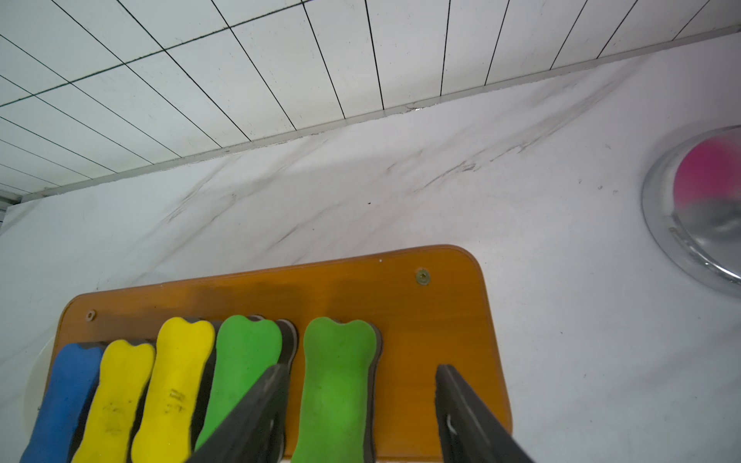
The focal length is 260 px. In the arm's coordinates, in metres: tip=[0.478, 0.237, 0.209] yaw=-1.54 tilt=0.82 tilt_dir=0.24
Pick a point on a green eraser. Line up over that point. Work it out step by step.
Green eraser: pixel (251, 344)
Where the gripper would land: (374, 368)
Error right in the image ≈ -0.067 m
Error up in the image ≈ 0.009 m
Image right, in the arm's axes = (cos(yaw), sin(yaw)) = (cos(-1.54), sin(-1.54)) = (0.031, -1.000)
Image up, in the arm's axes = (-sin(yaw), cos(yaw)) = (1.000, 0.031)
Move = error right * image right + error up * image up = -0.067 * (0.031, -1.000) + 0.009 * (1.000, 0.031) = (0.007, 0.067) m
New position = tip + move = (0.478, 0.237) + (0.007, 0.067) = (0.485, 0.304) m
Length of the move = sqrt(0.007^2 + 0.067^2) = 0.067 m
Lined up before the move (within 0.02 m)? 0.067 >= 0.02, so no
